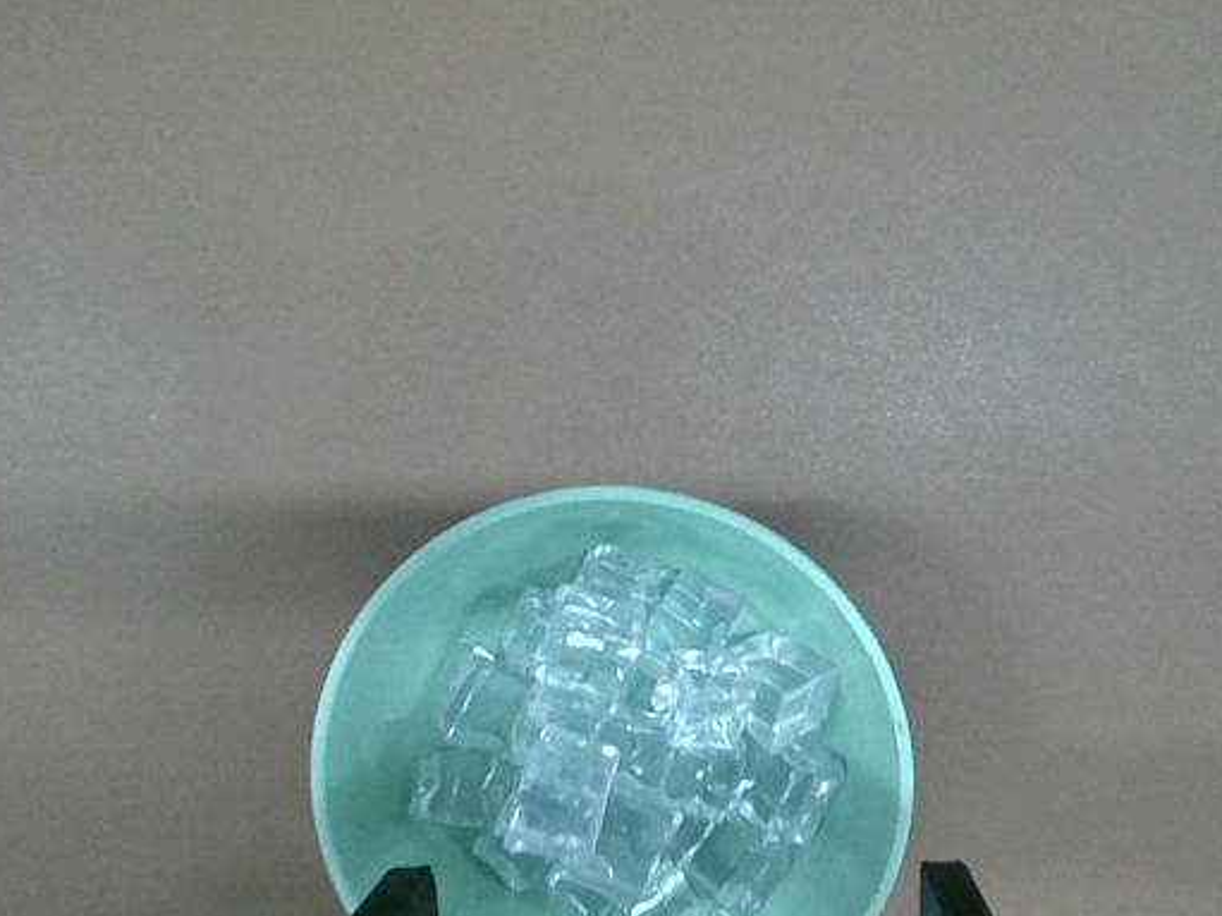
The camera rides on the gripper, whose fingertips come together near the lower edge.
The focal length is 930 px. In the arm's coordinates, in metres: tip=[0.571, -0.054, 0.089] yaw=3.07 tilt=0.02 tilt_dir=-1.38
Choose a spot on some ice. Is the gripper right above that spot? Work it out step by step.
Ice: at (627, 752)
Spot straight below the gripper: (695, 768)
Offset right in the picture: about -0.017 m
Offset up in the picture: about 0.004 m
Picture right, in the arm's axes = (cos(yaw), sin(yaw)) = (cos(3.07), sin(3.07)) = (-0.997, 0.072)
Picture up, in the arm's axes = (-sin(yaw), cos(yaw)) = (-0.072, -0.997)
Move = offset right * picture right + offset up * picture up = -0.017 * (-0.997, 0.072) + 0.004 * (-0.072, -0.997) = (0.017, -0.005) m
Target = tip + move = (0.571, -0.054) + (0.017, -0.005) = (0.588, -0.059) m
Distance to move = sqrt(0.017^2 + (-0.005)^2) = 0.018 m
Lined up (within 0.02 m)? 0.018 < 0.02, so yes
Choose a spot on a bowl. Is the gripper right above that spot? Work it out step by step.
Bowl: at (383, 673)
Spot straight below the gripper: (695, 768)
Offset right in the picture: about -0.073 m
Offset up in the picture: about 0.028 m
Picture right, in the arm's axes = (cos(yaw), sin(yaw)) = (cos(3.07), sin(3.07)) = (-0.997, 0.072)
Picture up, in the arm's axes = (-sin(yaw), cos(yaw)) = (-0.072, -0.997)
Move = offset right * picture right + offset up * picture up = -0.073 * (-0.997, 0.072) + 0.028 * (-0.072, -0.997) = (0.071, -0.033) m
Target = tip + move = (0.571, -0.054) + (0.071, -0.033) = (0.642, -0.087) m
Distance to move = sqrt(0.071^2 + (-0.033)^2) = 0.078 m
Lined up (within 0.02 m)? 0.078 >= 0.02, so no
